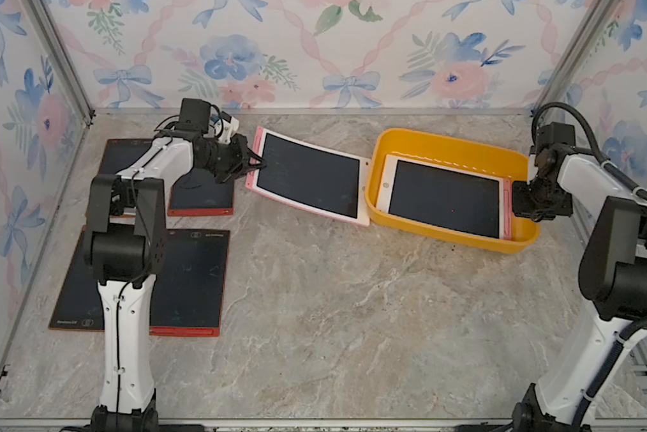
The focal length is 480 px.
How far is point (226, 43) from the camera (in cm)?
110.7
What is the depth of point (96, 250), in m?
0.61
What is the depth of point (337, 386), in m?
0.82
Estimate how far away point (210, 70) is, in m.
1.18
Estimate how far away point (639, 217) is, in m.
0.54
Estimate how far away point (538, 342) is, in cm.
87.0
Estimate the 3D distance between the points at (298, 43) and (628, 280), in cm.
78.9
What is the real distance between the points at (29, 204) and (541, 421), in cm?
99.3
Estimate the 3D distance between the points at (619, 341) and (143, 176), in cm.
62.2
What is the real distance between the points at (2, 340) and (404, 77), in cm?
104.2
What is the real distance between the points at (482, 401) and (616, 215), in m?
0.44
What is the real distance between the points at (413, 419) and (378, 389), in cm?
7.0
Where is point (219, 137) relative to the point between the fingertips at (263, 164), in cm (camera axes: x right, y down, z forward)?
-8.4, -5.5, -8.4
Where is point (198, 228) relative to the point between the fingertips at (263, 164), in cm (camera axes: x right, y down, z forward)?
-13.8, 13.6, -2.0
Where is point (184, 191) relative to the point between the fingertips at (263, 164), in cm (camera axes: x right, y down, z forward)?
-18.1, 6.1, 4.2
